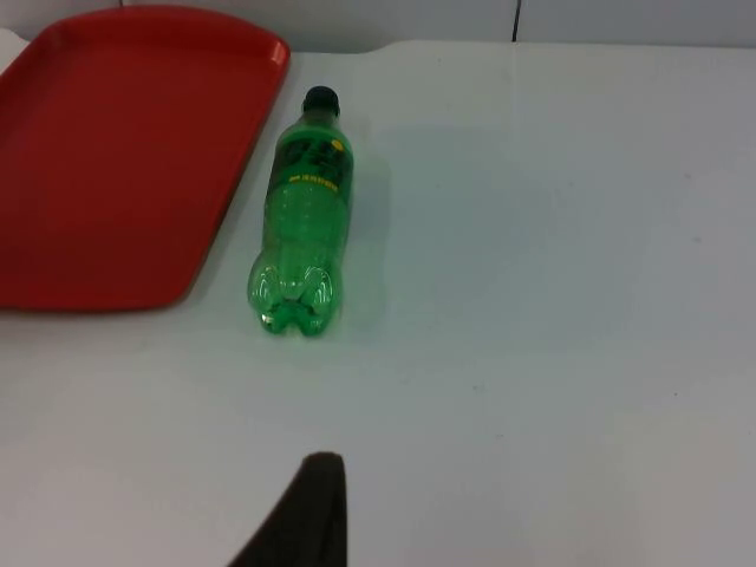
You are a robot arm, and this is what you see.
Q1. Would the tray at (135, 109) sit on the right once the photo is rotated through 180 degrees?
[A] yes [B] no
A1. A

Q2. Would the tray at (135, 109) appear on the left or right if this photo were shown mirrored?
[A] right [B] left
A2. A

